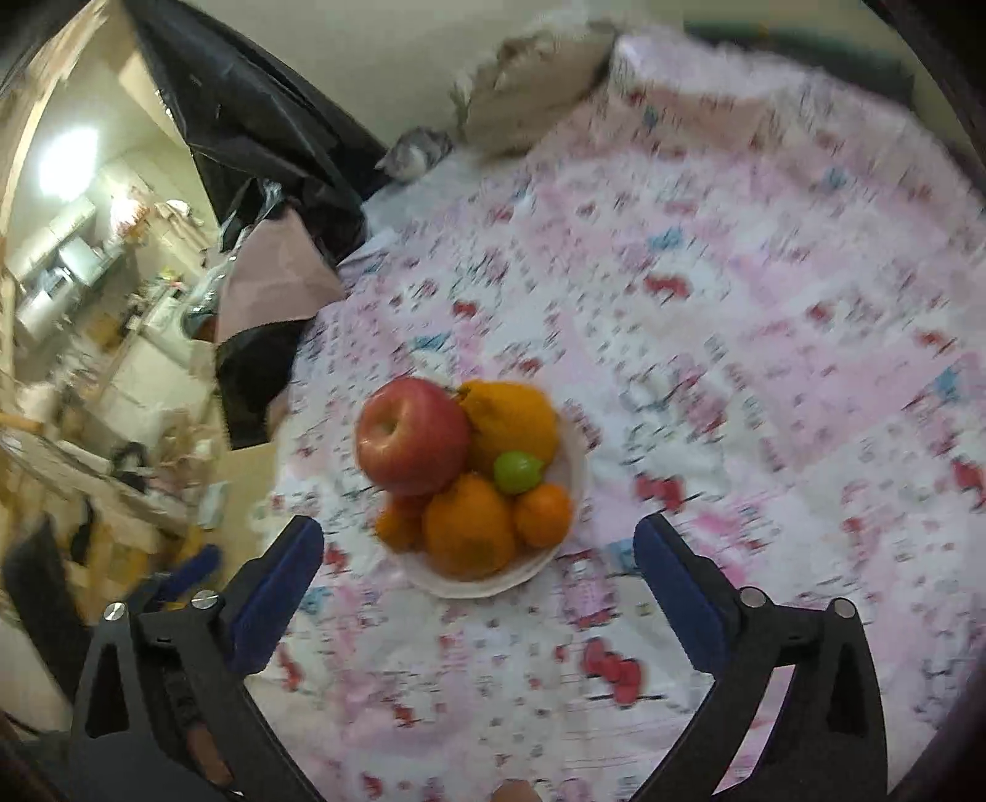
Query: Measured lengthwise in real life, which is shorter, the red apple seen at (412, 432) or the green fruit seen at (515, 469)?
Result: green fruit
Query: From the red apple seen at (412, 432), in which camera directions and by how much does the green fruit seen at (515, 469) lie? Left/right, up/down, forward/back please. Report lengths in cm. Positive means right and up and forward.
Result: [+6.7, -2.7, +3.0]
